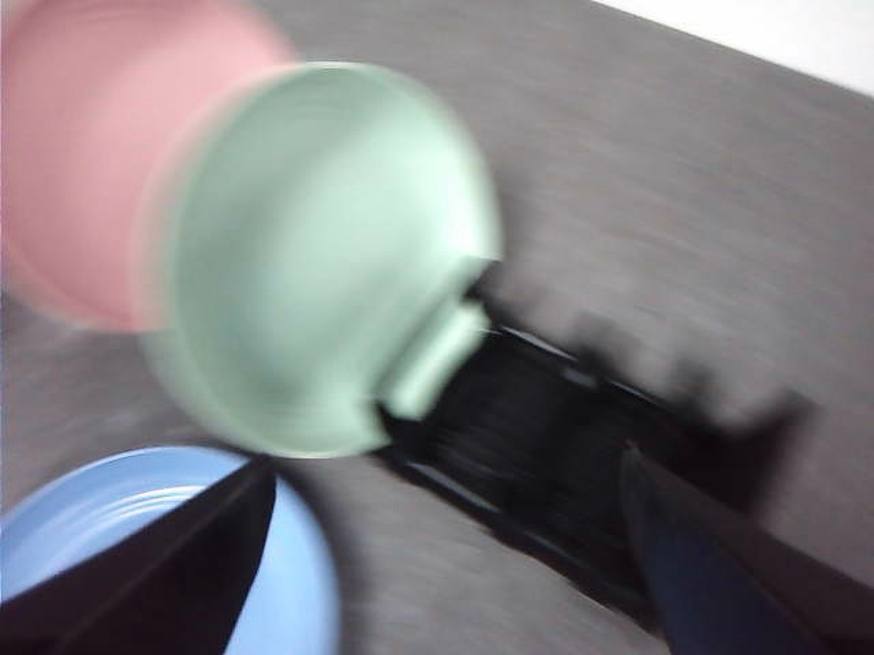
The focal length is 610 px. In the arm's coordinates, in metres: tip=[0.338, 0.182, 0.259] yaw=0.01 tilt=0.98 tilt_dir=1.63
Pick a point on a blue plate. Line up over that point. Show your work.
Blue plate: pixel (83, 512)
Spot straight below the gripper: (478, 646)
Offset right in the picture: about -0.218 m
Offset up in the picture: about 0.064 m
Picture right, in the arm's axes = (cos(yaw), sin(yaw)) = (cos(0.01), sin(0.01)) = (1.000, 0.010)
Picture up, in the arm's axes = (-sin(yaw), cos(yaw)) = (-0.010, 1.000)
Move = offset right * picture right + offset up * picture up = -0.218 * (1.000, 0.010) + 0.064 * (-0.010, 1.000) = (-0.219, 0.062) m
Target = tip + move = (0.338, 0.182) + (-0.219, 0.062) = (0.119, 0.244) m
Distance to move = sqrt((-0.219)^2 + 0.062^2) = 0.228 m
Lined up already (within 0.02 m)? 0.228 >= 0.02, so no
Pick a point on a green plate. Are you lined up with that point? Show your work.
Green plate: pixel (335, 228)
Spot straight below the gripper: (478, 646)
Offset right in the picture: about -0.072 m
Offset up in the picture: about 0.190 m
Picture right, in the arm's axes = (cos(yaw), sin(yaw)) = (cos(0.01), sin(0.01)) = (1.000, 0.010)
Picture up, in the arm's axes = (-sin(yaw), cos(yaw)) = (-0.010, 1.000)
Move = offset right * picture right + offset up * picture up = -0.072 * (1.000, 0.010) + 0.190 * (-0.010, 1.000) = (-0.074, 0.189) m
Target = tip + move = (0.338, 0.182) + (-0.074, 0.189) = (0.264, 0.371) m
Distance to move = sqrt((-0.074)^2 + 0.189^2) = 0.203 m
Lined up (within 0.02 m)? 0.203 >= 0.02, so no
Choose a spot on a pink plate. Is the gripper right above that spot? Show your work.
Pink plate: pixel (107, 78)
Spot straight below the gripper: (478, 646)
Offset right in the picture: about -0.207 m
Offset up in the picture: about 0.277 m
Picture right, in the arm's axes = (cos(yaw), sin(yaw)) = (cos(0.01), sin(0.01)) = (1.000, 0.010)
Picture up, in the arm's axes = (-sin(yaw), cos(yaw)) = (-0.010, 1.000)
Move = offset right * picture right + offset up * picture up = -0.207 * (1.000, 0.010) + 0.277 * (-0.010, 1.000) = (-0.210, 0.275) m
Target = tip + move = (0.338, 0.182) + (-0.210, 0.275) = (0.128, 0.457) m
Distance to move = sqrt((-0.210)^2 + 0.275^2) = 0.346 m
Lined up (within 0.02 m)? 0.346 >= 0.02, so no
